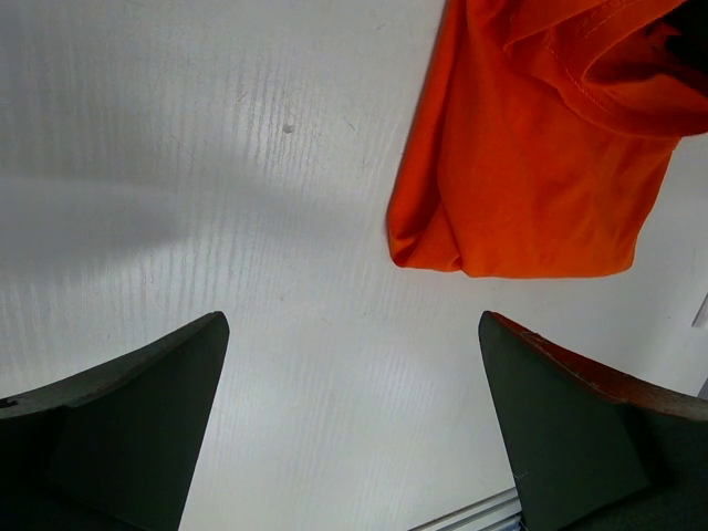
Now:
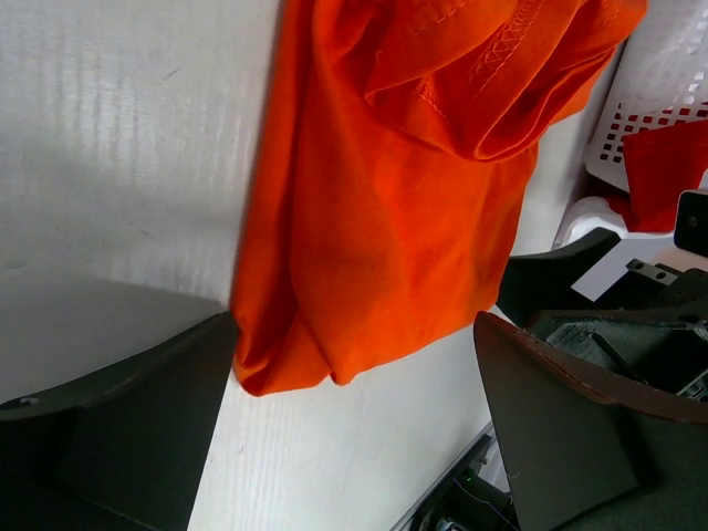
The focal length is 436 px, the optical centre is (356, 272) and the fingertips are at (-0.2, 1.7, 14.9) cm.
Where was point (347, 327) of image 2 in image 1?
[475, 219]
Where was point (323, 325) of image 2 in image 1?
[456, 213]
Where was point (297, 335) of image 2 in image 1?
[437, 223]
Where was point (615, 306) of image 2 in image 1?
out of view
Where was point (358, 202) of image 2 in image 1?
[492, 124]
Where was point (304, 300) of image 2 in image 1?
[444, 192]
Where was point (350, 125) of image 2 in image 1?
[490, 69]
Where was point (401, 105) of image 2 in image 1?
[530, 55]
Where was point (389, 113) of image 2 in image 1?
[521, 61]
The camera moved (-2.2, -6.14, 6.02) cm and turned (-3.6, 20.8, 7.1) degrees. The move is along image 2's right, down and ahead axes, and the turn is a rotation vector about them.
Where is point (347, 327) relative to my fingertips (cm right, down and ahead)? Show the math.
Match in image 1: (475, 219)
Lens distortion: small
Without the rotation = (475, 219) rotated by (3.6, -20.8, -7.1) degrees = (305, 188)
Shift in y = 188 - 327 = -139 px
Pixels from centre = 188 - 272 = -84 px
Depth = (focal length × move down - pixels from centre × move ahead) / shift = (436 × (-6.14) - (-84) × 6.02) / (-139) = (-2677.04 - (-505.68)) / (-139) = -2171.36 / (-139) = 15.6 cm
Right of the camera = (x - centre x) × depth / focal length = (347 - 356) × 15.6 / 436 = -0.3 cm
Down from the camera = (y - centre y) × depth / focal length = (327 - 272) × 15.6 / 436 = 2.0 cm
Offset = (right, down, depth) - fingertips = (-0.3, 2.0, 15.6) - (-0.2, 1.7, 14.9) = (-0.1, 0.3, 0.7) cm
Between the fingers? yes
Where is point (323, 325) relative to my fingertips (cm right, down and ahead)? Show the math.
Match in image 1: (456, 213)
Lens distortion: small
Without the rotation = (456, 213) rotated by (3.6, -20.8, -7.1) degrees = (286, 184)
Shift in y = 184 - 325 = -141 px
Pixels from centre = 184 - 272 = -88 px
Depth = (focal length × move down - pixels from centre × move ahead) / shift = (436 × (-6.14) - (-88) × 6.02) / (-141) = (-2677.04 - (-529.76)) / (-141) = -2147.28 / (-141) = 15.2 cm
Right of the camera = (x - centre x) × depth / focal length = (323 - 356) × 15.2 / 436 = -1.2 cm
Down from the camera = (y - centre y) × depth / focal length = (325 - 272) × 15.2 / 436 = 1.8 cm
Offset = (right, down, depth) - fingertips = (-1.2, 1.8, 15.2) - (-0.2, 1.7, 14.9) = (-1.0, 0.1, 0.3) cm
Between the fingers? yes
